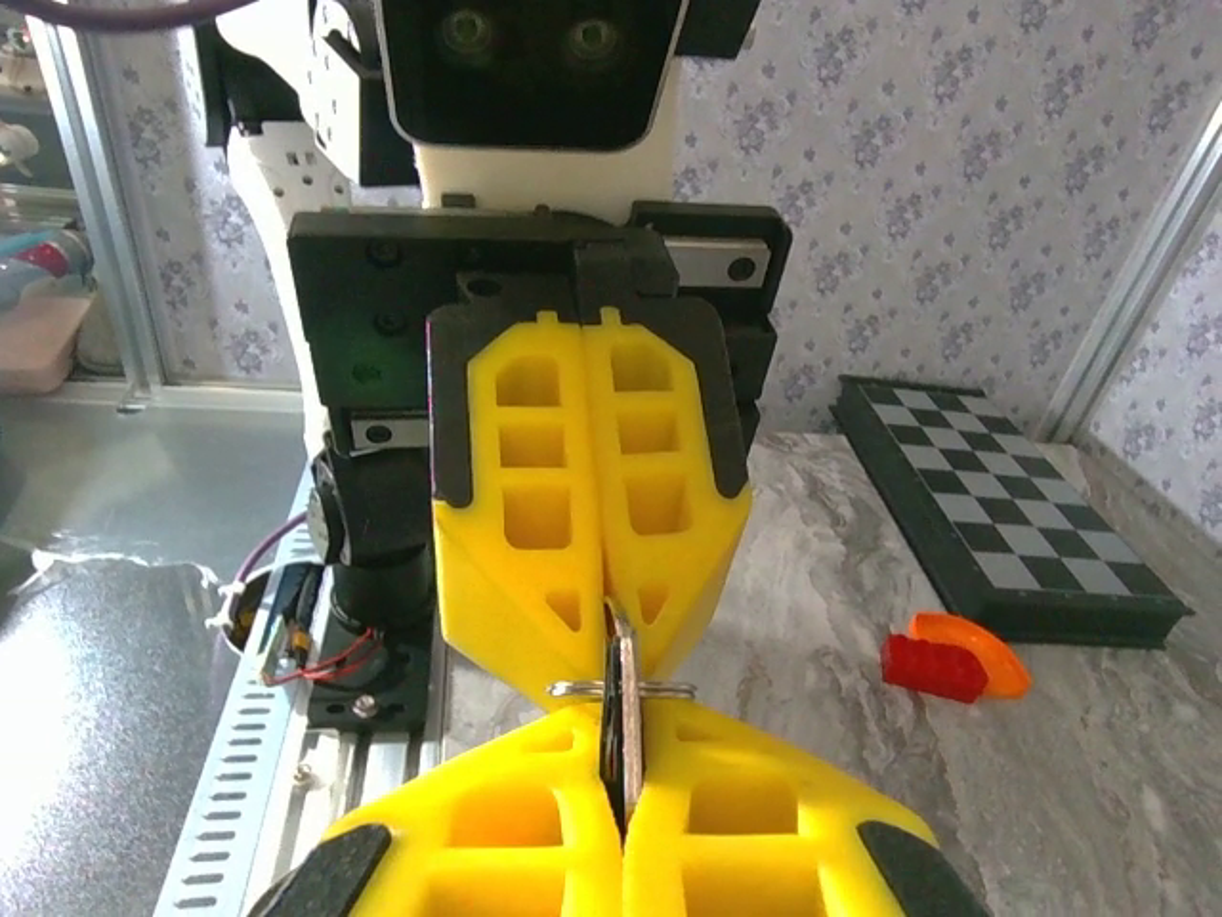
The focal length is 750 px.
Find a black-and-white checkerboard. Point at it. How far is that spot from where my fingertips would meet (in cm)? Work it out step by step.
Where the fingertips would meet: pixel (622, 741), depth ~ 9.3 cm
Black-and-white checkerboard: pixel (978, 501), depth ~ 66.6 cm
Ahead = object depth - fingertip depth = 66.6 - 9.3 = 57.3 cm
Right of the fingertips ~ 32.6 cm
Down from the fingertips ~ 0.2 cm
Straight-line distance = sqrt(ahead**2 + right**2 + down**2) = sqrt(57.3**2 + 32.6**2 + 0.2**2) = 65.9 cm
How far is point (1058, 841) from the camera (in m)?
0.445
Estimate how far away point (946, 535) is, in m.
0.624
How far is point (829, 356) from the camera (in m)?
0.828
